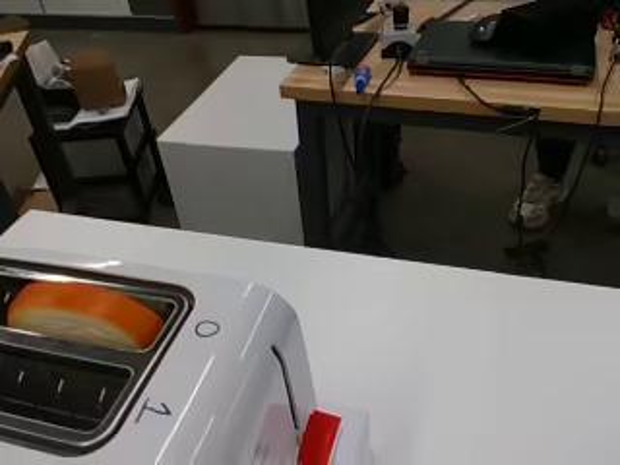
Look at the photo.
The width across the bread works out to 3.4 centimeters.
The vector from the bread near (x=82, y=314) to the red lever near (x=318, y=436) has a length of 16.4 centimeters.
